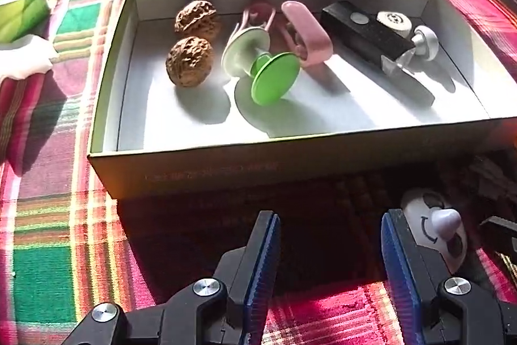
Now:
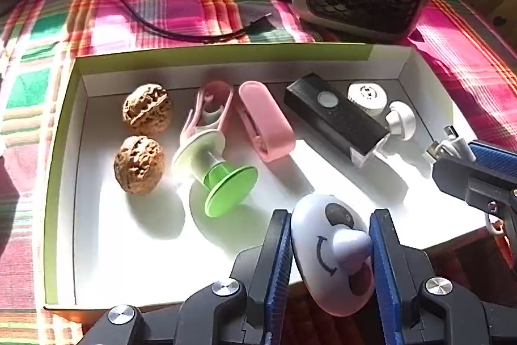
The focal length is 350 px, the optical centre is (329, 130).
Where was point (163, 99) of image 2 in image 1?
[213, 12]
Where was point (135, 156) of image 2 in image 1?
[188, 49]
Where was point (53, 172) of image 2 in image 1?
[110, 57]
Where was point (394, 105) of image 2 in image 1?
[418, 29]
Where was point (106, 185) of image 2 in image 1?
[155, 84]
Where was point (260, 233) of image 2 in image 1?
[300, 121]
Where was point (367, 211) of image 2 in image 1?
[398, 111]
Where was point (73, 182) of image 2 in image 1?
[123, 83]
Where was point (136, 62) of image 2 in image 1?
out of view
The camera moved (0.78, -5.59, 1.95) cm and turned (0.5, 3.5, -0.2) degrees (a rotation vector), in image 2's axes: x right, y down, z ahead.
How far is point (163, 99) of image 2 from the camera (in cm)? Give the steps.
In image 1: (213, 12)
Lens distortion: too large to triangulate
Depth ≈ 18.0 cm
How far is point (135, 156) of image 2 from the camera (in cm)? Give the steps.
In image 1: (188, 49)
Lens distortion: too large to triangulate
Depth ≈ 15.3 cm
